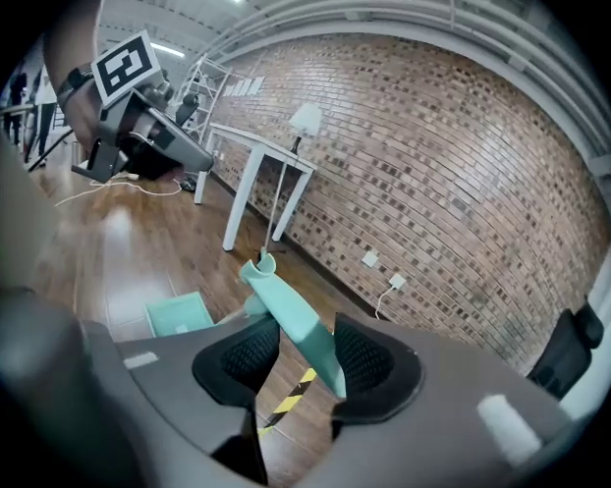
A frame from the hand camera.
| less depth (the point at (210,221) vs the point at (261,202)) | The point at (210,221). |
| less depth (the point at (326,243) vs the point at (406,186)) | The point at (406,186). |
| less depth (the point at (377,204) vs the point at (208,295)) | The point at (208,295). |
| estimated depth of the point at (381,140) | 87 centimeters. |
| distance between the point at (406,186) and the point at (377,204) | 24 centimeters. |
